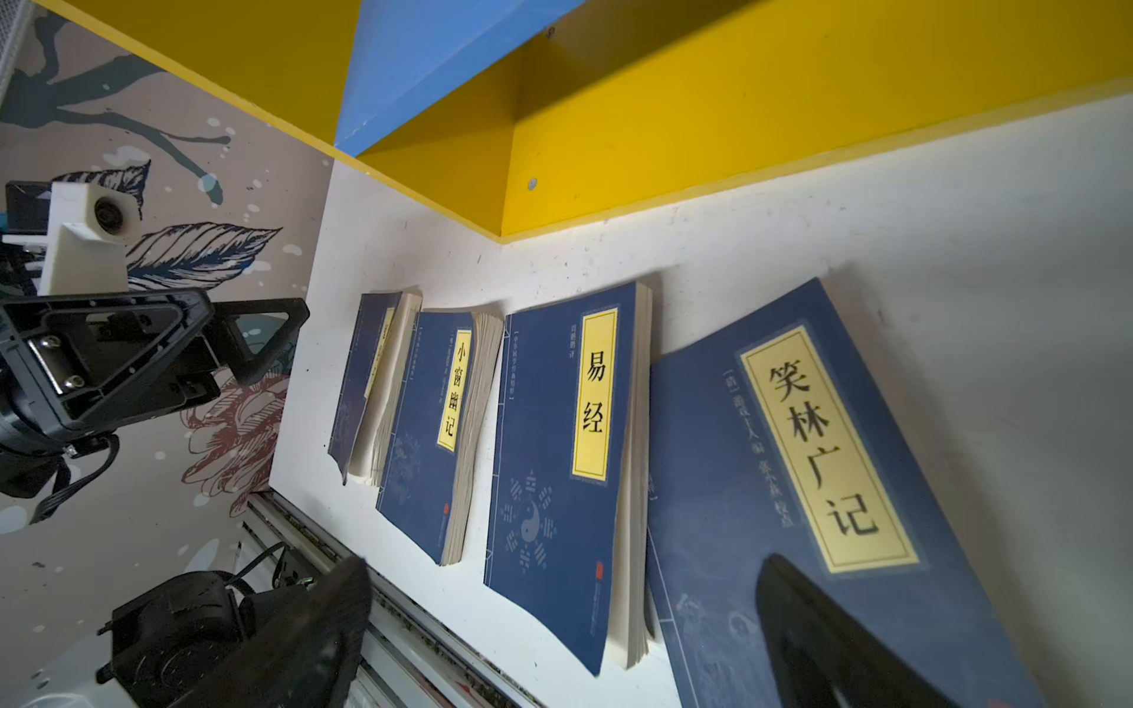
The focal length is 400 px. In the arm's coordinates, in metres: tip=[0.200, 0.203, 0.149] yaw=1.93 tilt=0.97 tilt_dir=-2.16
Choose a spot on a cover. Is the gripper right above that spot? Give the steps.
Cover: pixel (785, 468)
Where the gripper would land: (733, 519)
Gap right in the picture: about 0.026 m
Gap up in the picture: about 0.022 m
Picture right, in the arm's axes = (cos(yaw), sin(yaw)) = (cos(1.93), sin(1.93)) = (-0.352, 0.936)
Picture up, in the arm's axes = (-sin(yaw), cos(yaw)) = (-0.936, -0.352)
Move = gap right * picture right + gap up * picture up = 0.026 * (-0.352, 0.936) + 0.022 * (-0.936, -0.352) = (-0.030, 0.017) m
Goal = tip + move = (0.200, 0.203) + (-0.030, 0.017) = (0.170, 0.220) m
Distance to move = sqrt((-0.030)^2 + 0.017^2) = 0.034 m
Lined up (within 0.02 m)? 0.034 >= 0.02, so no
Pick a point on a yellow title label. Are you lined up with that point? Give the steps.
Yellow title label: pixel (462, 350)
Where the gripper would land: (733, 519)
Gap right in the picture: about -0.201 m
Gap up in the picture: about 0.112 m
Picture right, in the arm's axes = (cos(yaw), sin(yaw)) = (cos(1.93), sin(1.93)) = (-0.352, 0.936)
Picture up, in the arm's axes = (-sin(yaw), cos(yaw)) = (-0.936, -0.352)
Move = gap right * picture right + gap up * picture up = -0.201 * (-0.352, 0.936) + 0.112 * (-0.936, -0.352) = (-0.034, -0.228) m
Goal = tip + move = (0.200, 0.203) + (-0.034, -0.228) = (0.166, -0.025) m
Distance to move = sqrt((-0.034)^2 + (-0.228)^2) = 0.231 m
Lined up (within 0.02 m)? 0.231 >= 0.02, so no
